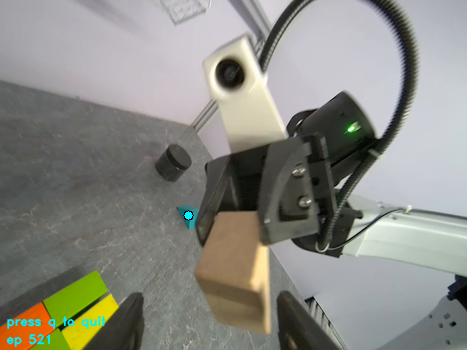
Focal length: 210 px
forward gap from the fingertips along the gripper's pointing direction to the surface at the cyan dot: 329 mm
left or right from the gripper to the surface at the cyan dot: left
